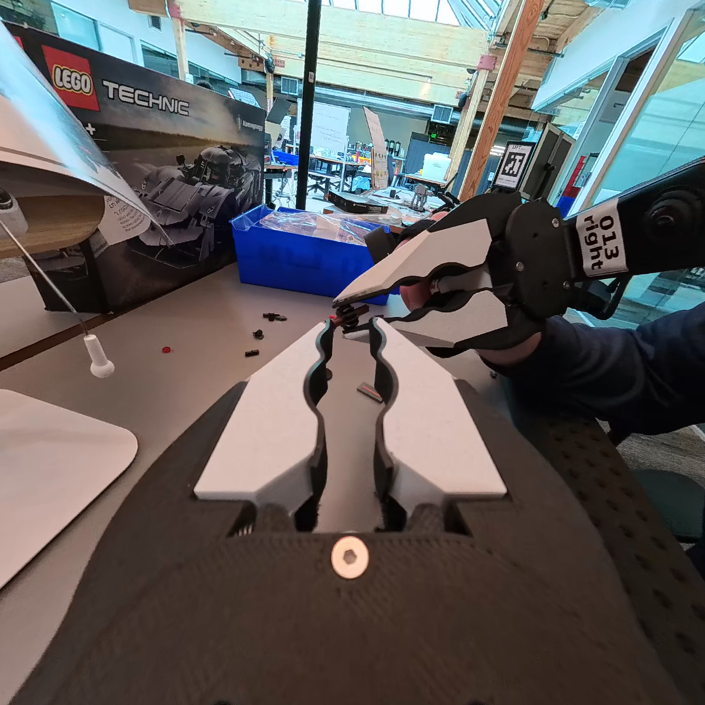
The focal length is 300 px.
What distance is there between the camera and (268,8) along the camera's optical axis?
4.911 metres

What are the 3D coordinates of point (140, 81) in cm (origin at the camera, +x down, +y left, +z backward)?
(-30.2, 23.6, -32.9)

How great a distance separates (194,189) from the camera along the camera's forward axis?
444 mm

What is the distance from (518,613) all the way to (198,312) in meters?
0.456

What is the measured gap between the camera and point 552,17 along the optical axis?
4431mm

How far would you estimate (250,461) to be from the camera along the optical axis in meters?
0.069

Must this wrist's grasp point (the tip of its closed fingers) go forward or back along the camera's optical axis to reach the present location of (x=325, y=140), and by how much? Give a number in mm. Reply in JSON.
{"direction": "forward", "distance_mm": 4496}

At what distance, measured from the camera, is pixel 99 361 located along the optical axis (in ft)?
0.537

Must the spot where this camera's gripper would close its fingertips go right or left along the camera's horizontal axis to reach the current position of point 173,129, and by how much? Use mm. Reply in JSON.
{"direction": "left", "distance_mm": 232}

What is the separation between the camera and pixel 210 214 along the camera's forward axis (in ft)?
1.616

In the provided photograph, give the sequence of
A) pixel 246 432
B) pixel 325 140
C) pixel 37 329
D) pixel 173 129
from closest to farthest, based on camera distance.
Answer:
1. pixel 246 432
2. pixel 37 329
3. pixel 173 129
4. pixel 325 140

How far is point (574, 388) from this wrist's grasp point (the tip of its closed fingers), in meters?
0.321

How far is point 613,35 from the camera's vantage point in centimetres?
359.6

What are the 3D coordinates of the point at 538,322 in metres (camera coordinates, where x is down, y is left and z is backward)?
(-0.019, -0.119, -0.190)

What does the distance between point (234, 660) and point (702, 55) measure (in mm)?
5107

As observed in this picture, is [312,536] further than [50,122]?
No

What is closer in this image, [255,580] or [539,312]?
[255,580]

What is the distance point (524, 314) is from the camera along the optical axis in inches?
7.31

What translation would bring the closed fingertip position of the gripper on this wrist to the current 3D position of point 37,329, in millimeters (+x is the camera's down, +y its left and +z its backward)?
(-11, 352, -179)

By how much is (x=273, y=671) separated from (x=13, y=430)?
313mm

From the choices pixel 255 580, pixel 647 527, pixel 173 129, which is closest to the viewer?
pixel 255 580

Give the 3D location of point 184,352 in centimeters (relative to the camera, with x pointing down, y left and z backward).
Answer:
(0.0, 19.5, -34.3)

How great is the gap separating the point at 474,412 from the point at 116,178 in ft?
0.887

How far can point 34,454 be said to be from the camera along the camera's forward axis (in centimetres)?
21.4

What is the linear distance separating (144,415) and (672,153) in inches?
176.66

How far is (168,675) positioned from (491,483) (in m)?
0.061

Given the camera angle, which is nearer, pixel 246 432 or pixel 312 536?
pixel 312 536
